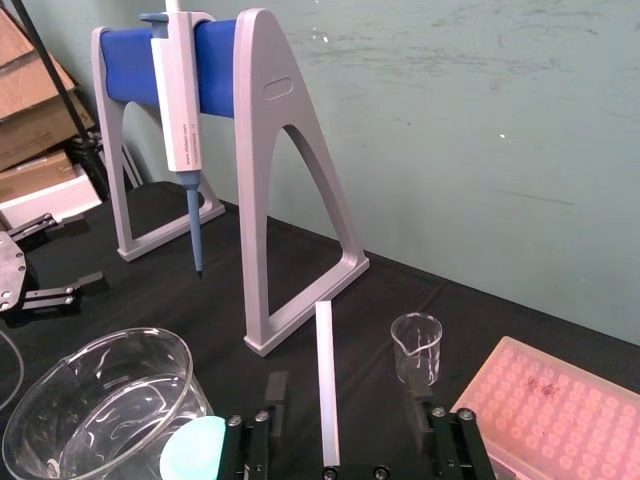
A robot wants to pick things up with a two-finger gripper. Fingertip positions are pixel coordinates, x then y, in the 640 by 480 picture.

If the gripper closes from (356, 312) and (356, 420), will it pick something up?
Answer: No

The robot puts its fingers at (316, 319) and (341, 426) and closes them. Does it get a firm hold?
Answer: Yes

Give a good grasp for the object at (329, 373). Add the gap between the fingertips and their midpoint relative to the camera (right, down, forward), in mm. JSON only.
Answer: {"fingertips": [[288, 405], [380, 345]], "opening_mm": 49, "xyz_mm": [6, 56, 174]}

